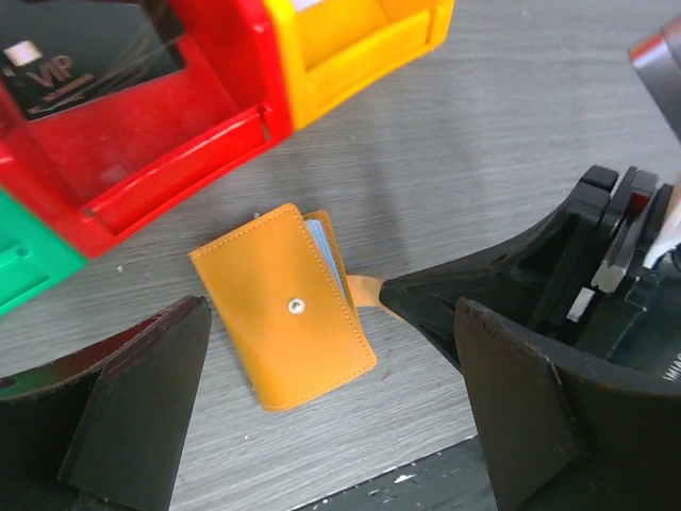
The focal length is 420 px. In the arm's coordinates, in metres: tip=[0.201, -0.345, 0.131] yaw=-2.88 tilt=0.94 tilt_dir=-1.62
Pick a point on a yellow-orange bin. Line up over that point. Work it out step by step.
Yellow-orange bin: pixel (342, 58)
Spot straight below the gripper: (276, 292)
Offset right in the picture ≈ 0.031 m
Offset up in the picture ≈ 0.123 m
Picture right, in the arm's axes = (cos(yaw), sin(yaw)) = (cos(-2.88), sin(-2.88)) = (-0.966, -0.259)
Picture up, in the arm's axes = (-sin(yaw), cos(yaw)) = (0.259, -0.966)
Move = offset right * picture right + offset up * picture up = 0.031 * (-0.966, -0.259) + 0.123 * (0.259, -0.966) = (0.002, -0.127) m
New position = tip + move = (0.201, -0.345) + (0.002, -0.127) = (0.203, -0.472) m
Length of the move = sqrt(0.002^2 + (-0.127)^2) = 0.127 m
Already lined up (within 0.02 m)? 0.127 >= 0.02, so no
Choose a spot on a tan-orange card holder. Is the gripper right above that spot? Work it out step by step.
Tan-orange card holder: pixel (289, 316)
Spot straight below the gripper: (276, 292)
Offset right in the picture ≈ 0.007 m
Offset up in the picture ≈ -0.013 m
Picture right, in the arm's axes = (cos(yaw), sin(yaw)) = (cos(-2.88), sin(-2.88)) = (-0.966, -0.259)
Picture up, in the arm's axes = (-sin(yaw), cos(yaw)) = (0.259, -0.966)
Move = offset right * picture right + offset up * picture up = 0.007 * (-0.966, -0.259) + (-0.013) * (0.259, -0.966) = (-0.010, 0.011) m
New position = tip + move = (0.201, -0.345) + (-0.010, 0.011) = (0.191, -0.334) m
Length of the move = sqrt((-0.010)^2 + 0.011^2) = 0.015 m
Lined up (within 0.02 m)? 0.015 < 0.02, so yes
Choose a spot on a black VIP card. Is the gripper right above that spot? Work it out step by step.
Black VIP card: pixel (69, 52)
Spot straight below the gripper: (276, 292)
Offset right in the picture ≈ -0.099 m
Offset up in the picture ≈ 0.121 m
Picture right, in the arm's axes = (cos(yaw), sin(yaw)) = (cos(-2.88), sin(-2.88)) = (-0.966, -0.259)
Picture up, in the arm's axes = (-sin(yaw), cos(yaw)) = (0.259, -0.966)
Move = offset right * picture right + offset up * picture up = -0.099 * (-0.966, -0.259) + 0.121 * (0.259, -0.966) = (0.127, -0.091) m
New position = tip + move = (0.201, -0.345) + (0.127, -0.091) = (0.328, -0.436) m
Length of the move = sqrt(0.127^2 + (-0.091)^2) = 0.156 m
Lined up (within 0.02 m)? 0.156 >= 0.02, so no
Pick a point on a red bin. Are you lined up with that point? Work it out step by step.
Red bin: pixel (98, 167)
Spot straight below the gripper: (276, 292)
Offset right in the picture ≈ -0.087 m
Offset up in the picture ≈ 0.065 m
Picture right, in the arm's axes = (cos(yaw), sin(yaw)) = (cos(-2.88), sin(-2.88)) = (-0.966, -0.259)
Picture up, in the arm's axes = (-sin(yaw), cos(yaw)) = (0.259, -0.966)
Move = offset right * picture right + offset up * picture up = -0.087 * (-0.966, -0.259) + 0.065 * (0.259, -0.966) = (0.101, -0.040) m
New position = tip + move = (0.201, -0.345) + (0.101, -0.040) = (0.302, -0.385) m
Length of the move = sqrt(0.101^2 + (-0.040)^2) = 0.109 m
Lined up (within 0.02 m)? 0.109 >= 0.02, so no
